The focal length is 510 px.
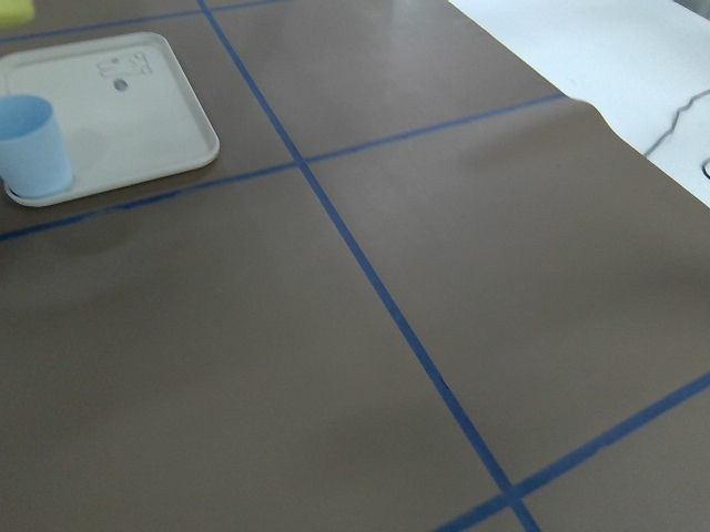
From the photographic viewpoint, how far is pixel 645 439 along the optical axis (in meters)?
0.400

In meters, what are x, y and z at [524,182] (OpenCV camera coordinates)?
(0.194, -0.095, 0.592)

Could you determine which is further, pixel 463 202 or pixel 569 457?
pixel 463 202

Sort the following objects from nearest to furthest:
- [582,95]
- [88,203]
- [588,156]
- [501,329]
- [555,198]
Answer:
[501,329] < [88,203] < [555,198] < [588,156] < [582,95]

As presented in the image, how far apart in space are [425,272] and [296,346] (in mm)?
146

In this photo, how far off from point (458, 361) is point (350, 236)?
0.169 meters

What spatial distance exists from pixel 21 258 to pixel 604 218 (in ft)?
1.936

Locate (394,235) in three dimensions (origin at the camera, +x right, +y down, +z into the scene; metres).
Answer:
(0.039, -0.030, 0.526)

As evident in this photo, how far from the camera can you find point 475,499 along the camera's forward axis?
1.194ft

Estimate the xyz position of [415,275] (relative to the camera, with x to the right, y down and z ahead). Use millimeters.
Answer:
(57, 11, 493)

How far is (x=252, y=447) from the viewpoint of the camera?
1.243ft

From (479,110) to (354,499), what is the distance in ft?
1.697

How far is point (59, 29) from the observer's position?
757mm

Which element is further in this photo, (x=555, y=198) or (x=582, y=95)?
(x=582, y=95)

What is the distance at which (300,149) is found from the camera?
608 mm

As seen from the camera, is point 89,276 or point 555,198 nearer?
point 89,276

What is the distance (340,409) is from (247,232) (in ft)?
0.690

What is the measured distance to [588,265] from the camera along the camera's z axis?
1.687 feet

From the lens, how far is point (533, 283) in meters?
0.495

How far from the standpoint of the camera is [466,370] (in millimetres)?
430

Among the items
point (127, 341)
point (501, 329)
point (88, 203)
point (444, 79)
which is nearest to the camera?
point (127, 341)

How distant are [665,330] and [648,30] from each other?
0.917m

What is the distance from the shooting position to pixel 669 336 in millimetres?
464
